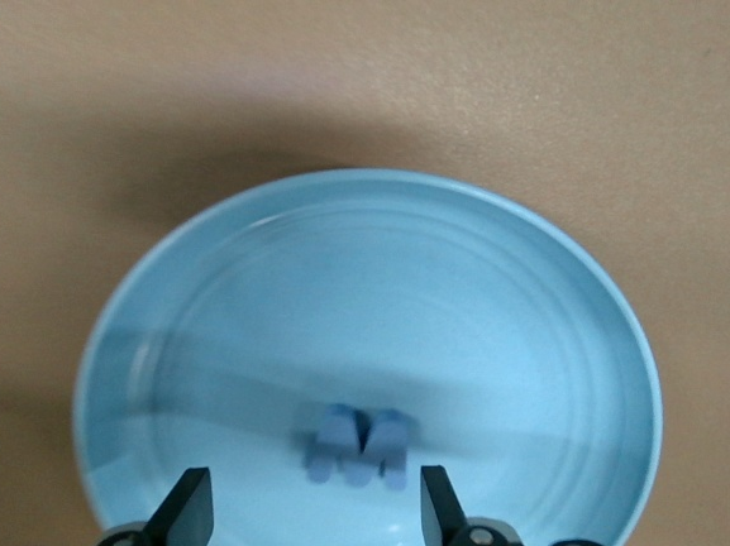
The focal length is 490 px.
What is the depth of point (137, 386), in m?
0.17
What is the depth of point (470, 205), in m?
0.14
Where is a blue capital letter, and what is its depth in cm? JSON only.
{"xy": [354, 446], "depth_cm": 17.9}
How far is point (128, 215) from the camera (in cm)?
16.5
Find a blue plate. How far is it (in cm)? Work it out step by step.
Position in the image: (535, 327)
Endpoints: (76, 388), (659, 388)
Size in pixels = 659 − 76 = 583 px
Actual size ≈ 19.2 cm
Depth = focal length × actual size ÷ size in pixels = 490 × 19.2 ÷ 583 = 16.1 cm
